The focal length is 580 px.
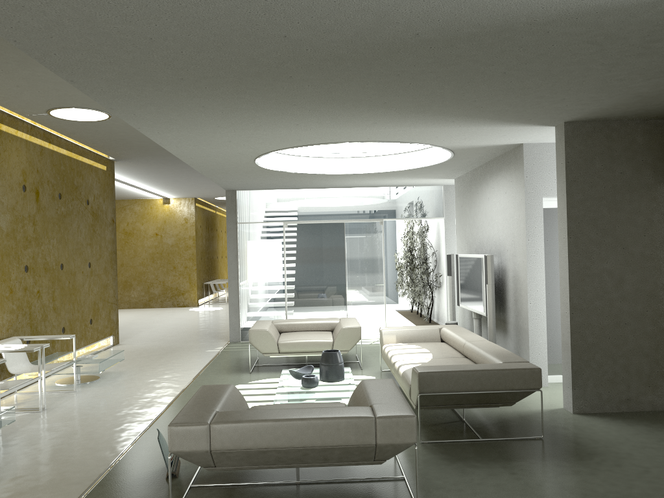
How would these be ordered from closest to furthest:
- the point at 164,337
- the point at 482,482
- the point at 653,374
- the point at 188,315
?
the point at 482,482 < the point at 653,374 < the point at 164,337 < the point at 188,315

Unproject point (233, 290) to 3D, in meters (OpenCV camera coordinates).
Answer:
(-1.76, 0.73, 10.23)

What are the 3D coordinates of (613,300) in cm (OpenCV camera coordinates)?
(261, 48, 533)

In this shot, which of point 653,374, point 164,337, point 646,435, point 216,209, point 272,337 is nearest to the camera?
point 646,435

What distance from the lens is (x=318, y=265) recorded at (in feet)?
33.6

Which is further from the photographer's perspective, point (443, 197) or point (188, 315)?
point (188, 315)

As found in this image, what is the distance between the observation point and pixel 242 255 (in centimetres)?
1023

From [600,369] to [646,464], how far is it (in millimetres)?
1361

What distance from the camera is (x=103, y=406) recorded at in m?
6.06

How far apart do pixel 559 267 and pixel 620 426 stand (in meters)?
1.49

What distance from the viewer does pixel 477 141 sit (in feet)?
20.3

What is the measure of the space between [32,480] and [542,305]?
511 cm

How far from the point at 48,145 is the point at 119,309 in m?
10.2

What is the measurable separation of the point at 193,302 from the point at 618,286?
544 inches

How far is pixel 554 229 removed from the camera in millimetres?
6543

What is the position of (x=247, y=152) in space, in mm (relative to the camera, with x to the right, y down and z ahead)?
(-953, -1085, 6478)

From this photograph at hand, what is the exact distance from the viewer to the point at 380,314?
1026cm

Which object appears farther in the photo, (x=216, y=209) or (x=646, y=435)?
(x=216, y=209)

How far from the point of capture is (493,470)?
13.2ft

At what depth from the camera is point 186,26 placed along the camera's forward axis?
9.39 feet

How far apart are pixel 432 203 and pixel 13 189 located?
6.59 meters

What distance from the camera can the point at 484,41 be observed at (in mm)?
3176

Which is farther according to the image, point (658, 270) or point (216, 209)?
point (216, 209)
